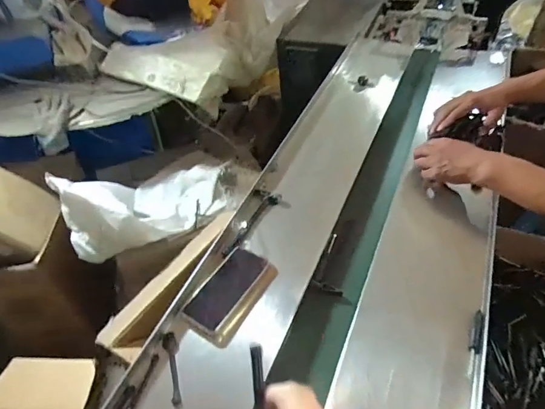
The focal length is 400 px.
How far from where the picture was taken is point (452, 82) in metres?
1.150

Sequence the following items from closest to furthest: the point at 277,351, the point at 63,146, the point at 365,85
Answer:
the point at 277,351, the point at 365,85, the point at 63,146

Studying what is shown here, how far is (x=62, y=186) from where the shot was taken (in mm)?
1195

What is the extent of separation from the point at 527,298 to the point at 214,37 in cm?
119.7

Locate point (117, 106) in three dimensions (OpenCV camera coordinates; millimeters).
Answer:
(-481, -306, 1238)

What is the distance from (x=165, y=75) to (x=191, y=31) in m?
0.240

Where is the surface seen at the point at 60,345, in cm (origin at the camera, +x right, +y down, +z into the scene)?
(-67.1, 44.5, 125.7)

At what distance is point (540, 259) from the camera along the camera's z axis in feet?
2.397

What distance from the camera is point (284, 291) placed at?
0.671 metres

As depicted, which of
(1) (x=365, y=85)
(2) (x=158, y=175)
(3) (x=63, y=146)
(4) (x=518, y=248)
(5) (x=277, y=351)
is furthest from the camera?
(2) (x=158, y=175)

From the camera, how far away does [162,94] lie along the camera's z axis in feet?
4.182

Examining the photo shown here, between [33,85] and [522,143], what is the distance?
152.0 centimetres

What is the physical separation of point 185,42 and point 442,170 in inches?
39.68

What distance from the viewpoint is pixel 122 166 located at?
4.998ft

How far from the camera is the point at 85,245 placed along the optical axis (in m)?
1.191

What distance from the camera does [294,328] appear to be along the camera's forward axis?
2.082 ft

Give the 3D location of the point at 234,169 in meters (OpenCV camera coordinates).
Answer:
(-0.132, -0.122, 1.390)

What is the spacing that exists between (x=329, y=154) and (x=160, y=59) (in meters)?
0.759

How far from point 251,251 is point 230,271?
0.060 meters

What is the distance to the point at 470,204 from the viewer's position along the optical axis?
0.779 metres

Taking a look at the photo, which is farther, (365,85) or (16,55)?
(16,55)

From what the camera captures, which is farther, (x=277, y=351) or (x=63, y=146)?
(x=63, y=146)

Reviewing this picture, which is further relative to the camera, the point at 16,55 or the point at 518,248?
the point at 16,55
